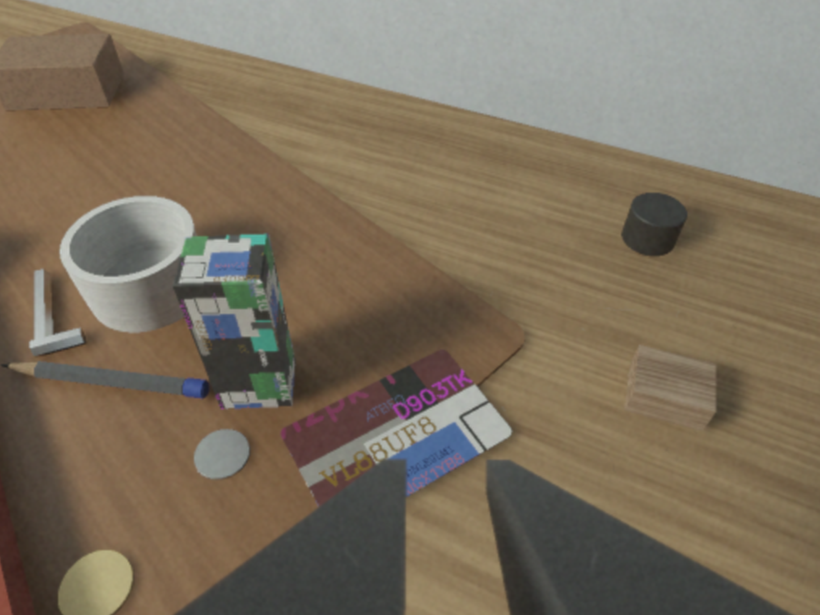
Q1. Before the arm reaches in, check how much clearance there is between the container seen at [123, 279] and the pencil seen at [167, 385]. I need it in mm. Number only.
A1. 25

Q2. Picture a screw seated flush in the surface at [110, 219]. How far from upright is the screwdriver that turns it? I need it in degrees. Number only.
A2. 89

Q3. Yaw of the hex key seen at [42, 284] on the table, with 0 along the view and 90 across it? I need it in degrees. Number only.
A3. 23

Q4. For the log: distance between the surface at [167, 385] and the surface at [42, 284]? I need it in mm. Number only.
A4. 100

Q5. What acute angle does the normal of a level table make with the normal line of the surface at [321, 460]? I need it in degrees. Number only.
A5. 0

